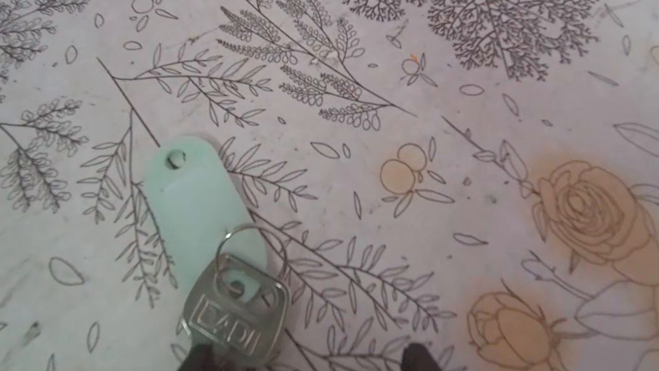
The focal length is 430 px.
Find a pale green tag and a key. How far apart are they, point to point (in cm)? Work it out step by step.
Pale green tag: at (198, 208), depth ~ 11.8 cm
Key: at (228, 321), depth ~ 10.3 cm
Offset in the image plane ~ 2.5 cm
Depth offset = 11.8 - 10.3 = 1.5 cm
Distance = sqrt(offset in the image plane**2 + depth offset**2) = sqrt(2.5**2 + 1.5**2) = 2.9 cm
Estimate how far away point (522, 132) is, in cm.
12.9
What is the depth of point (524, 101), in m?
0.134
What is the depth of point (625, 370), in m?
0.100
